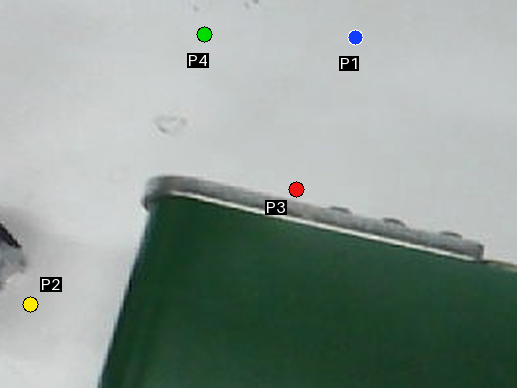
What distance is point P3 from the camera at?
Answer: Looks like 30.1 cm.
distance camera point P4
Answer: Point P4 sits about 32.0 cm away.
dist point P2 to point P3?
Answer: 8.7 cm
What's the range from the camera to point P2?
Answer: The camera is 28.3 cm from point P2.
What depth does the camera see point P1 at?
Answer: Around 32.2 cm.
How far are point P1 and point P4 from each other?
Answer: Around 5.0 cm.
